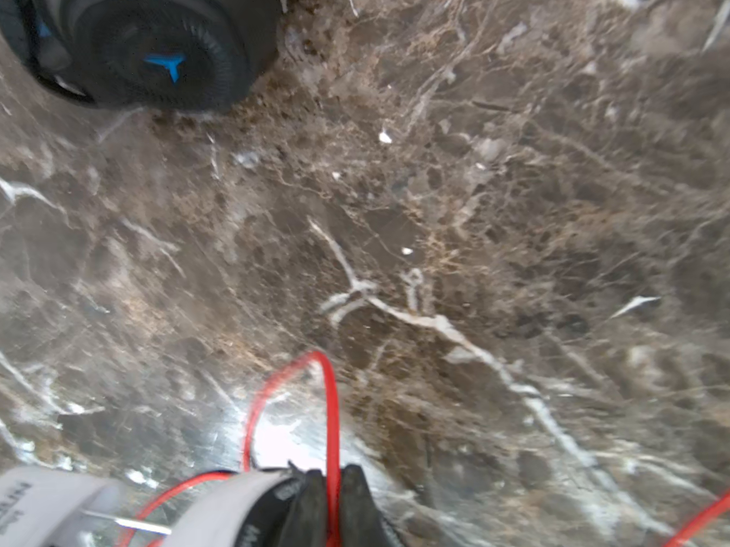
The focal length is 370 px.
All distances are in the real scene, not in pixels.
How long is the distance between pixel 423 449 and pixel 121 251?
21.8cm

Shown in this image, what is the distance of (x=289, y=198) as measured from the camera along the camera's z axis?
20.5 centimetres

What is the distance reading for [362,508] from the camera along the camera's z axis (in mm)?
76

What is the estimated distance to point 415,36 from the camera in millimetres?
191

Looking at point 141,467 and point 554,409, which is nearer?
point 554,409

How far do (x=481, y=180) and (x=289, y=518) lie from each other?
0.160 metres

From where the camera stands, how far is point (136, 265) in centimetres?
22.7

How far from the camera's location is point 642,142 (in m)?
0.171

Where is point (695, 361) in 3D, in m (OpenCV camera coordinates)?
(0.139, 0.035, 0.167)

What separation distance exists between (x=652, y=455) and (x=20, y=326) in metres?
0.390

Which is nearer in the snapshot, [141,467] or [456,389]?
[456,389]

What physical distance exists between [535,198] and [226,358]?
185 millimetres

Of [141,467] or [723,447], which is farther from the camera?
[141,467]

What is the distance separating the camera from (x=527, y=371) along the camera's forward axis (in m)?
0.180

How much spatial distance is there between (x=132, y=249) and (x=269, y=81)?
0.133 m

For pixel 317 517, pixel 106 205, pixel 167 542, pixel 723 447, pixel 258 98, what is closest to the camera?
pixel 317 517

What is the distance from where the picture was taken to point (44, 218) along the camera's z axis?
24.4 cm

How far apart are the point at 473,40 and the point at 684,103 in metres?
0.093

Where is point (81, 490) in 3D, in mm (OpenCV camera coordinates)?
(-92, 66, 110)

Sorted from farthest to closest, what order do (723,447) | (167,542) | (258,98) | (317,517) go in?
(258,98), (723,447), (167,542), (317,517)

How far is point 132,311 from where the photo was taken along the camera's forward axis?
0.228 metres

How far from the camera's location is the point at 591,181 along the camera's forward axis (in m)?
0.175

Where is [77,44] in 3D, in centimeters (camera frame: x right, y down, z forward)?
(-12.1, -9.0, 14.3)
